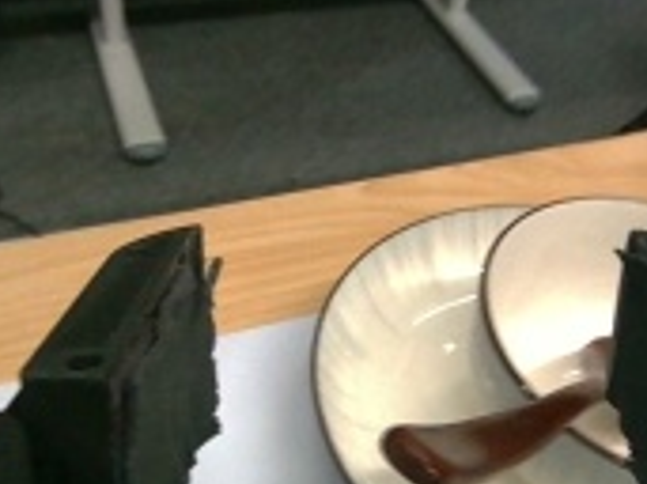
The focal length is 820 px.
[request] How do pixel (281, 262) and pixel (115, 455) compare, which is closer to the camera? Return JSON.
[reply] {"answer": "pixel (115, 455)"}
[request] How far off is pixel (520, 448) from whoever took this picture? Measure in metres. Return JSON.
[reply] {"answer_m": 0.181}
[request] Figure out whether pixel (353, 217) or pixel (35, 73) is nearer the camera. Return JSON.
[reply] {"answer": "pixel (353, 217)"}
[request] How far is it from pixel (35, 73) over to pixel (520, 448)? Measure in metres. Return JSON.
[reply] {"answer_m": 1.554}
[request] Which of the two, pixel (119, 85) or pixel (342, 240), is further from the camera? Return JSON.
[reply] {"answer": "pixel (119, 85)"}
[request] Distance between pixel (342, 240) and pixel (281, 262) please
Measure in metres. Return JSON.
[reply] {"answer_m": 0.033}
